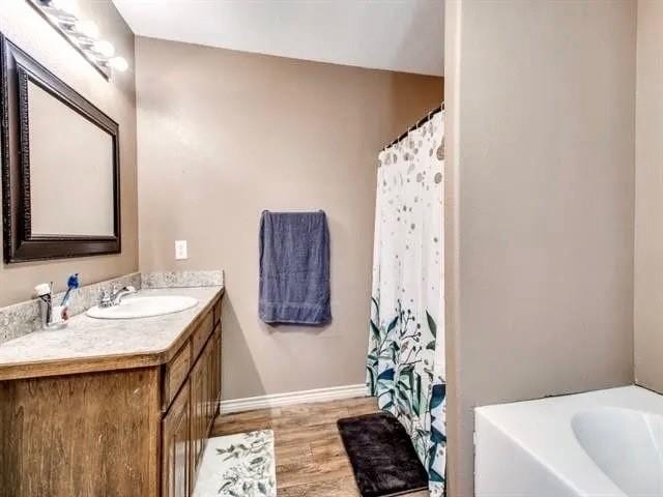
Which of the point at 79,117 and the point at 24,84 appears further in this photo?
the point at 79,117

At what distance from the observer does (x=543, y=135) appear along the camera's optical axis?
1.03 metres

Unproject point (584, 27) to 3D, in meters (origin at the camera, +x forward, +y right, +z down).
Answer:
(1.05, 0.89, -0.78)

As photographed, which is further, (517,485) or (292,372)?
(292,372)

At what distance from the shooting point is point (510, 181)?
1006 millimetres

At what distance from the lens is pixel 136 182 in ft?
6.26

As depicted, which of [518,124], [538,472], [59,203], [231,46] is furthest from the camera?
[231,46]

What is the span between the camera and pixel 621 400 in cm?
103

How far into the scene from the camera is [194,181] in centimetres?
198

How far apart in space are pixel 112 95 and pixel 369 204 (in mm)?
1674

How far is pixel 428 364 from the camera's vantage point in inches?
56.1

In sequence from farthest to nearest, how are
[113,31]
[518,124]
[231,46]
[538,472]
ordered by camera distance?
[231,46]
[113,31]
[518,124]
[538,472]

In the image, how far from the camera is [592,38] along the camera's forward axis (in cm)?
106

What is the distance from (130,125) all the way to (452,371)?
7.11 ft

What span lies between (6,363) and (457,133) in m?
1.46

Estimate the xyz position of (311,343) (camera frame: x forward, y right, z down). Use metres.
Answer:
(2.18, -0.15, 0.69)

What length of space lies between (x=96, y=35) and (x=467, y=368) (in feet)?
6.75

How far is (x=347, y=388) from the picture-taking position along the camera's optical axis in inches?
87.9

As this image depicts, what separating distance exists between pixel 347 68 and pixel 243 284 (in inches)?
68.0

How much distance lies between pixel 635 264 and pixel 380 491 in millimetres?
1426

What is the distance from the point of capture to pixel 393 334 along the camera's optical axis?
1846 mm

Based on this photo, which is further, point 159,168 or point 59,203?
point 159,168

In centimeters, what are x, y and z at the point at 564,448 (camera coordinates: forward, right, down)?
(79, 62, 53)
